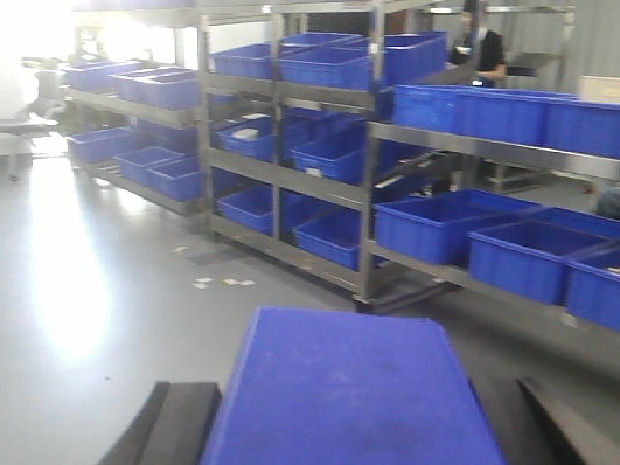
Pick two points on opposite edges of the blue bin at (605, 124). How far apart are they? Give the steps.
Actual span: about 14.5 cm
Edges: (602, 155), (607, 104)
Span in pixels = sqrt((607 - 602)^2 + (155 - 104)^2) = 51 px
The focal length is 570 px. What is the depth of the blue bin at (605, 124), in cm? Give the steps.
Distance from the camera = focal length * actual span / span in pixels = 570 * 14.5 / 51 = 162.1 cm
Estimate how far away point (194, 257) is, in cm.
318.4
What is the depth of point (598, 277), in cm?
163.6
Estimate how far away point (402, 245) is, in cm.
222.2
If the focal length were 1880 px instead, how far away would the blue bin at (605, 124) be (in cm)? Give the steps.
Distance from the camera = focal length * actual span / span in pixels = 1880 * 14.5 / 51 = 534.5 cm
